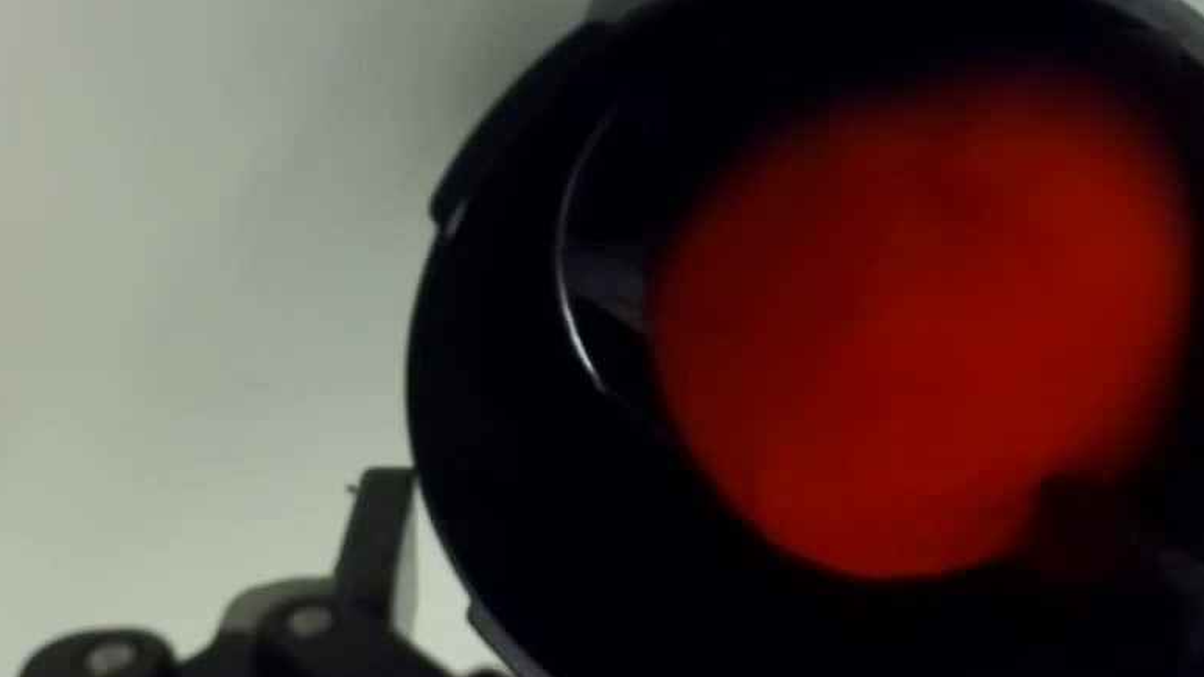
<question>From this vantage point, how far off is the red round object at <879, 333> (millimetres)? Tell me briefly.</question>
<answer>138 mm.</answer>
